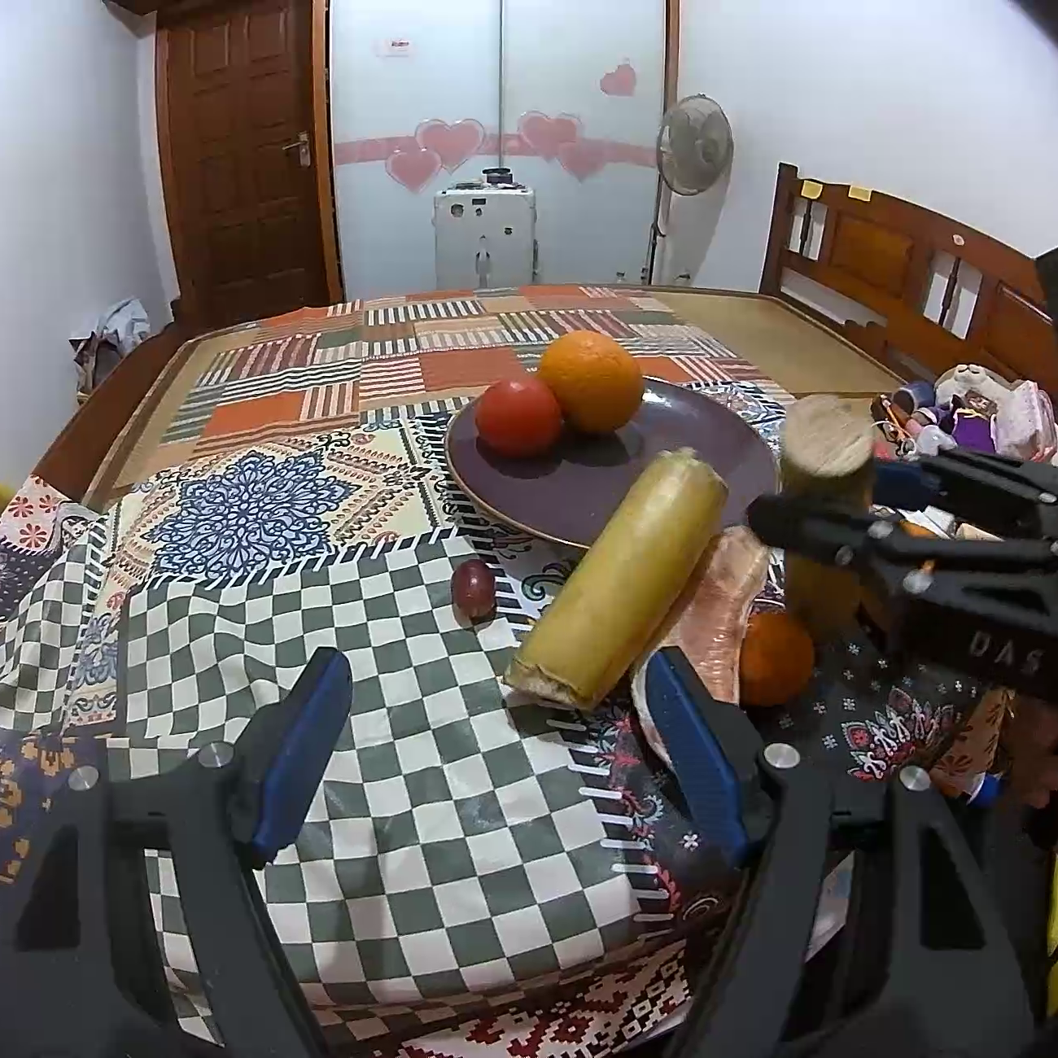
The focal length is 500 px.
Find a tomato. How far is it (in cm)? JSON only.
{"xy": [520, 420], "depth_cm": 27.0}
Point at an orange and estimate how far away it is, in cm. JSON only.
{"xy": [592, 376], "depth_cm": 27.3}
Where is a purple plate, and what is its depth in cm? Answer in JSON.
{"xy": [561, 497], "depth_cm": 26.5}
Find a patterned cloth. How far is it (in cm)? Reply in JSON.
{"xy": [497, 872], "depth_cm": 13.2}
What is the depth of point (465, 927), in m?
0.117
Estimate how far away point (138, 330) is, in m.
1.371
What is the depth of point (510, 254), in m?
1.619
